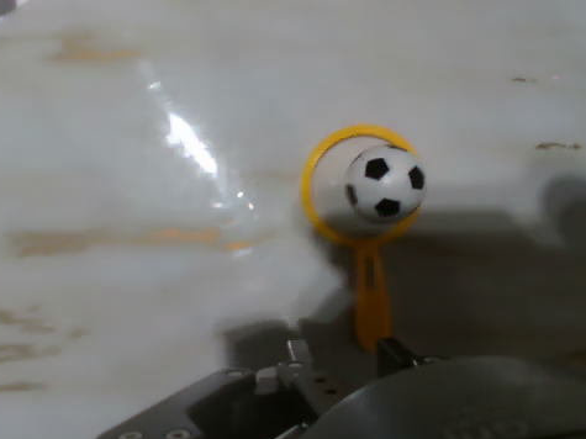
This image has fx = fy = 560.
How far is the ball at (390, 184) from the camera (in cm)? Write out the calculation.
Real size ≈ 3.4 cm
Opposite edges: (347, 184), (425, 184)
Size in the image = 425 - 347 = 78 px
Distance = focal length · real size / size in the image = 560 · 3.4 / 78 = 24.4 cm
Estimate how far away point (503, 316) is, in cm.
27.9
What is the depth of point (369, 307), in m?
0.277
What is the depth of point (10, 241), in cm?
27.6
